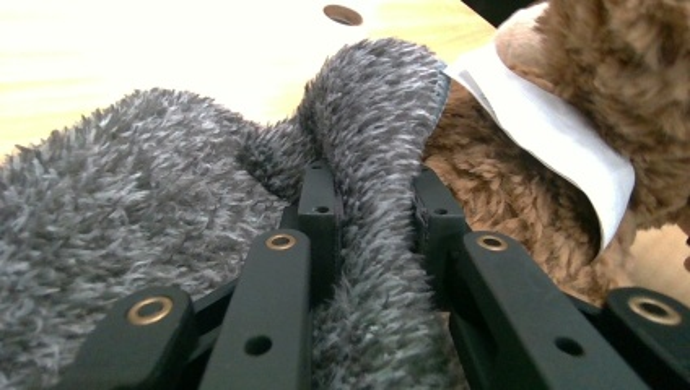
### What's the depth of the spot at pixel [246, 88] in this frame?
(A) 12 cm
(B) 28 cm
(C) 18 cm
B

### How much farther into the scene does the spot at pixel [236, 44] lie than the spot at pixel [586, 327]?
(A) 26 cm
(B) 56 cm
A

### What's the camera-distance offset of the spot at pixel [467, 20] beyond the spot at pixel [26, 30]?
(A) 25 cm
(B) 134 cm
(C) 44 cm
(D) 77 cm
A

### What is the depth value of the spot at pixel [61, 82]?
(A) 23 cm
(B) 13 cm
A

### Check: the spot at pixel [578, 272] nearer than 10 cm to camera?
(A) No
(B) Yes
A

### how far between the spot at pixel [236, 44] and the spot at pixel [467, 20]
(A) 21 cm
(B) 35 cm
B

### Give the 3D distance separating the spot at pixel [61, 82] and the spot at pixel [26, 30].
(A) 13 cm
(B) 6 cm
B

